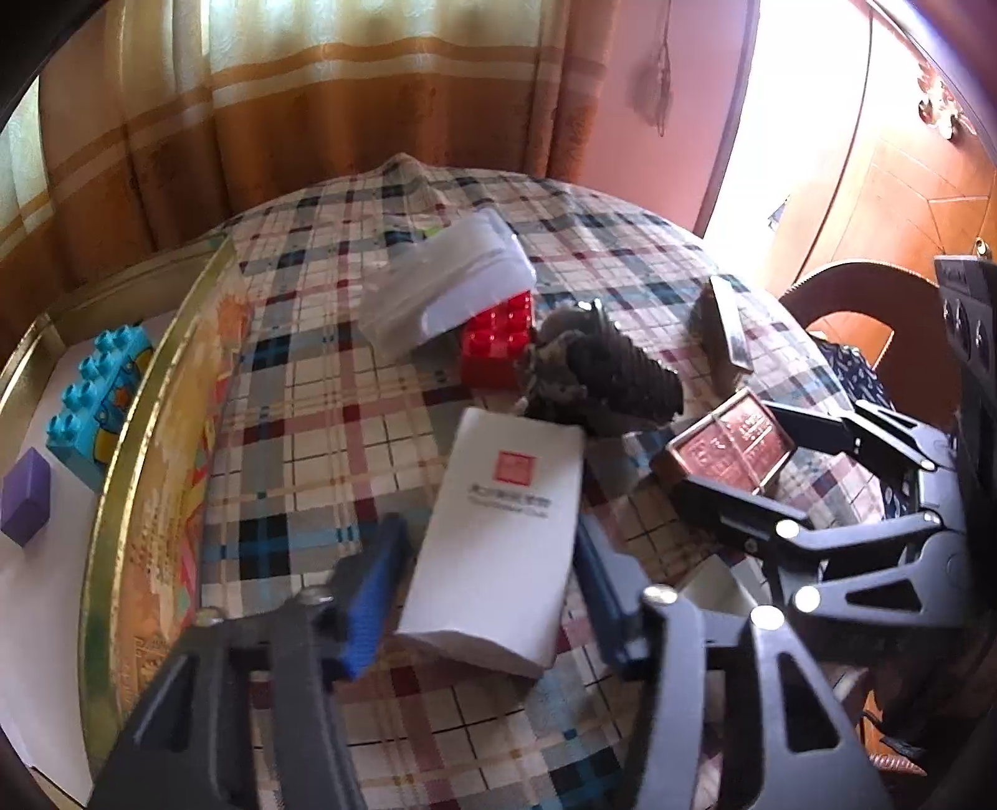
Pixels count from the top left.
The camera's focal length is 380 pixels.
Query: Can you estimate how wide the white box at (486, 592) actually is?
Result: around 1.6 inches
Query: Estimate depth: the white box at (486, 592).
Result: around 3.6 inches
